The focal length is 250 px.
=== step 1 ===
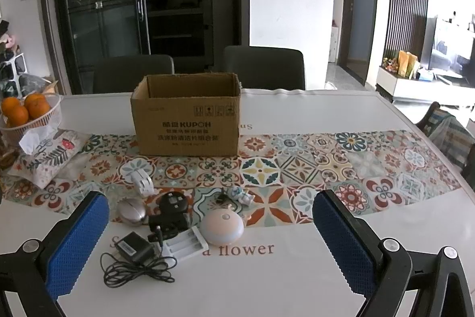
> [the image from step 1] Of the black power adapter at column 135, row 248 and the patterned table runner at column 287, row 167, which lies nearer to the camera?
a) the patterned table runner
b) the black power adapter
b)
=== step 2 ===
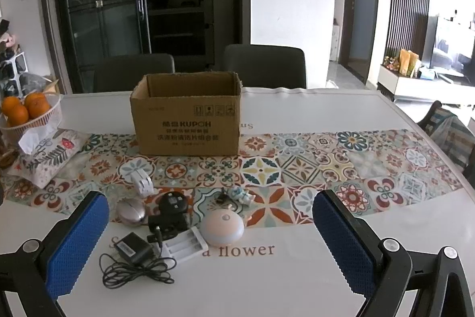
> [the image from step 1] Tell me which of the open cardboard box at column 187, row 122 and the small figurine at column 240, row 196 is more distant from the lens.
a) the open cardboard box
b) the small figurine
a)
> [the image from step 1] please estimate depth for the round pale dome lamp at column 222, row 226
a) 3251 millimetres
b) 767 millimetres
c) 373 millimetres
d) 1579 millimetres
c)
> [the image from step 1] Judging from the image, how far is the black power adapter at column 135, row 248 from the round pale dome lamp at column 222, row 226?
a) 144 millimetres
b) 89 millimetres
a)
